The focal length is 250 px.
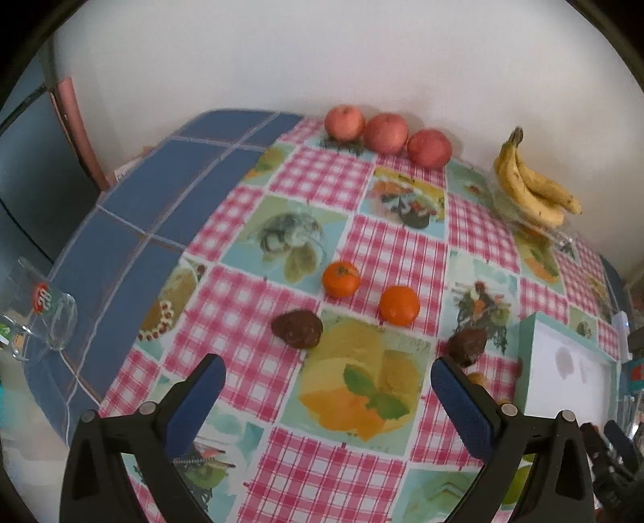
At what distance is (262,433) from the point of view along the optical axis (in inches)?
6.90

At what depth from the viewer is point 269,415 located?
0.603 ft

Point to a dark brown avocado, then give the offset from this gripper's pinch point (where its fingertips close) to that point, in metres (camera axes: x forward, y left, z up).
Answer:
(296,328), offset (0.068, 0.024, -0.002)

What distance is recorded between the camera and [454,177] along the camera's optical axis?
367mm

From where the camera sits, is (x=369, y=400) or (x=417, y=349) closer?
(x=369, y=400)

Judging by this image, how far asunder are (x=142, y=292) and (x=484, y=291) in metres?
0.40

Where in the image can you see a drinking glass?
[43,309]

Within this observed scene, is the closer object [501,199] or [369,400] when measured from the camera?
[369,400]

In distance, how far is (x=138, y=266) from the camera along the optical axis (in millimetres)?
242

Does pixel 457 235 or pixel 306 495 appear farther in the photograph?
pixel 457 235

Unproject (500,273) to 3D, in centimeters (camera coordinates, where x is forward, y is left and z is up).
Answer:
(26.8, -22.9, 1.3)

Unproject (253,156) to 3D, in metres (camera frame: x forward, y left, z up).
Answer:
(0.349, 0.116, 0.204)

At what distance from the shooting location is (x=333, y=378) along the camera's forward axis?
20.4 centimetres

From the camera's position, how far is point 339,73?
345 mm

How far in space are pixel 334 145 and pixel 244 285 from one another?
28.9cm

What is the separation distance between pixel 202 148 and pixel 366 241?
1.158 feet

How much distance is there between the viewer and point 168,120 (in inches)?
19.59

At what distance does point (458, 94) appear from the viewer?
11.74 inches

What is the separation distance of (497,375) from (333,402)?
0.18m
